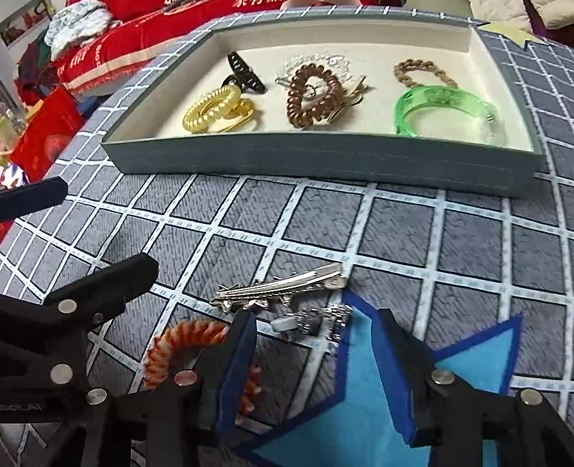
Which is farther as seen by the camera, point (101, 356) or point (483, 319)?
point (101, 356)

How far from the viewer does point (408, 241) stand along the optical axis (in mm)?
145

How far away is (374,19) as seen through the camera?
0.839 feet

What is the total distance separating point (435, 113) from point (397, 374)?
184 millimetres

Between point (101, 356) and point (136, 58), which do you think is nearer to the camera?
point (101, 356)

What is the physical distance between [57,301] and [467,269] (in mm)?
172

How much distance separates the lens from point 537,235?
0.422 feet

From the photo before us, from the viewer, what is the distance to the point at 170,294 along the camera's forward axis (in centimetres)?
15.8

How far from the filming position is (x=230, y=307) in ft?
0.47

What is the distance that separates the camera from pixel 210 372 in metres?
0.08

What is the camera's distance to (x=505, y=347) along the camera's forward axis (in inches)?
4.12

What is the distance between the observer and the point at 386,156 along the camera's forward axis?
15.1 centimetres

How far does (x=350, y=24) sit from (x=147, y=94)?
0.21 m

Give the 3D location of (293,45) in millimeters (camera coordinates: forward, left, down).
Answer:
(304, -3, -210)

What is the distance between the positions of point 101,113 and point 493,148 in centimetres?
40.4

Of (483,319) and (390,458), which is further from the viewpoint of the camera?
(483,319)

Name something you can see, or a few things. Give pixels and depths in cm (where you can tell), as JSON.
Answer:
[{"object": "brown coil tie", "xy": [312, 96]}, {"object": "orange coil tie", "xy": [178, 345]}, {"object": "silver hair clip", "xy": [279, 289], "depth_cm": 14.2}, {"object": "teal tray", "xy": [321, 162], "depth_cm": 16.7}, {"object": "green bangle", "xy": [443, 111]}]

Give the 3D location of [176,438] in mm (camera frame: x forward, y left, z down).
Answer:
(55, 26, 45)
